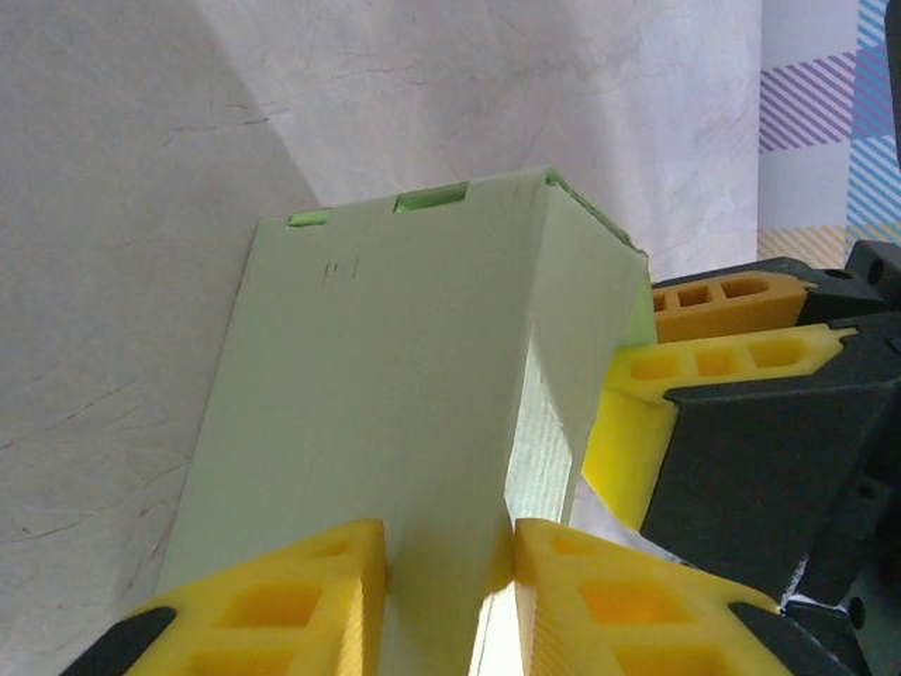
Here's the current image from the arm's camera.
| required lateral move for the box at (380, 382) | Left. |
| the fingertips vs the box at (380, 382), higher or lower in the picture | Lower. |
